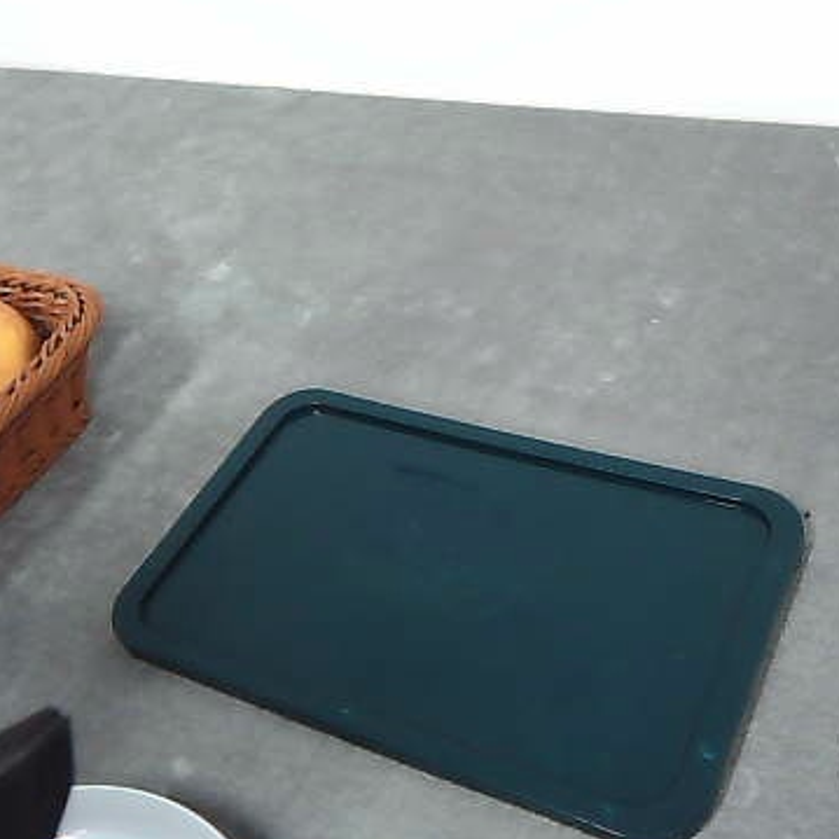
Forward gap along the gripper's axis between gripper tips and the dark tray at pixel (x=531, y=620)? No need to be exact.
27 centimeters
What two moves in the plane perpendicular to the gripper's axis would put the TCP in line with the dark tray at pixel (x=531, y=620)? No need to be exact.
Right by 3 centimeters / down by 13 centimeters
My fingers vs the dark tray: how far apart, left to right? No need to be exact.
Right by 3 centimeters
